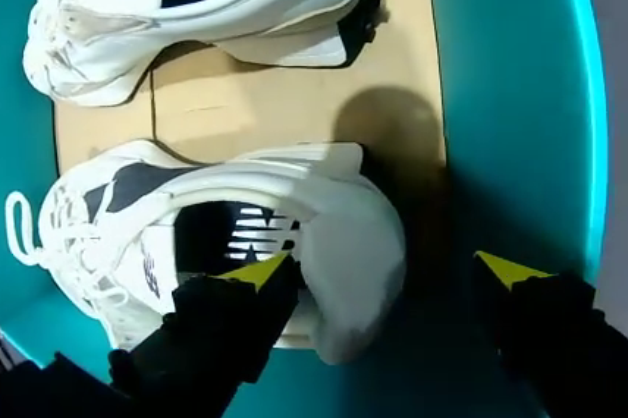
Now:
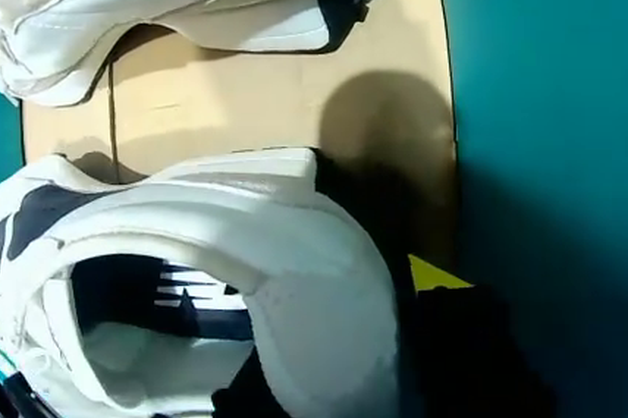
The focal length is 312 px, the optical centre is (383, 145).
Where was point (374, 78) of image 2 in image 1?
[381, 92]
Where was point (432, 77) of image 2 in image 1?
[427, 93]
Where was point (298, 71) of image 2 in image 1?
[318, 82]
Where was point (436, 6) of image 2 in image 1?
[430, 32]
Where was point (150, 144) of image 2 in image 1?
[189, 140]
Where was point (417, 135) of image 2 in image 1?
[414, 137]
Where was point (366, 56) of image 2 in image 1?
[373, 72]
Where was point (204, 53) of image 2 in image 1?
[241, 65]
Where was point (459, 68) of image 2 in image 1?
[449, 86]
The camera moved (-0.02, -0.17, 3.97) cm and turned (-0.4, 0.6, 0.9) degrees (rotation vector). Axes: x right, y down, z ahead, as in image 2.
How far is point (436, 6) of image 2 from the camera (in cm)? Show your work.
Same point in image 1: (430, 32)
Lens distortion: too large to triangulate
Estimated depth ≈ 15.5 cm
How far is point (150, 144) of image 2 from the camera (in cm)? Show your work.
Same point in image 1: (189, 140)
Lens distortion: too large to triangulate
Estimated depth ≈ 14.6 cm
